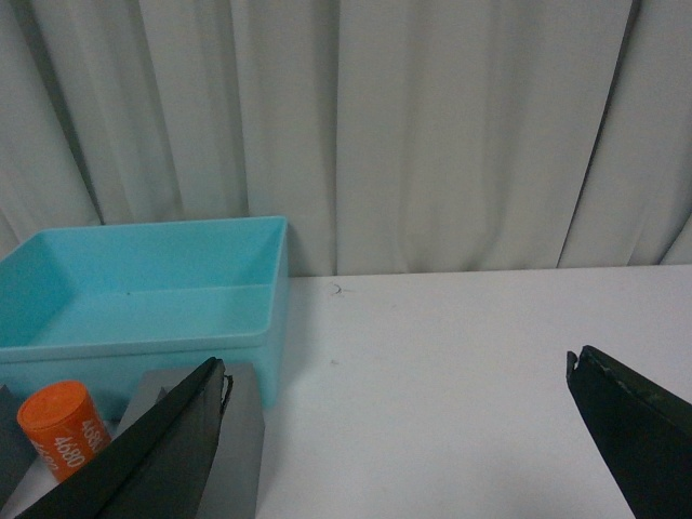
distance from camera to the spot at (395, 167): 520 millimetres
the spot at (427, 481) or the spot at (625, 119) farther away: the spot at (625, 119)
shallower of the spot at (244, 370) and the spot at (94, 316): the spot at (244, 370)
